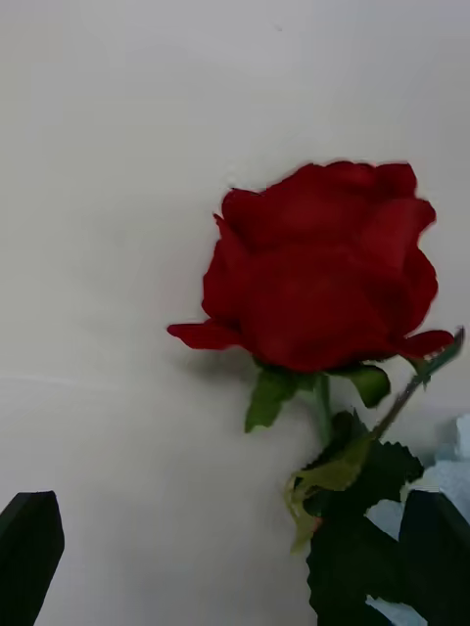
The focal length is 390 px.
Input: How far back from the lens is the point at column 144, row 324? Reply in plain English.
Output: Looks like 16.4 centimeters.
Input: What's the distance to the point at column 203, row 287 from the camera position? Reply in plain English.
Output: Its depth is about 16.3 centimeters.
Input: What depth does the camera see the point at column 428, row 461 at? Reply in plain English.
Output: It's about 17.7 centimeters away.
Input: Give me the range from the camera to the point at column 191, row 356. Reply in plain English.
Output: About 16.7 centimeters.
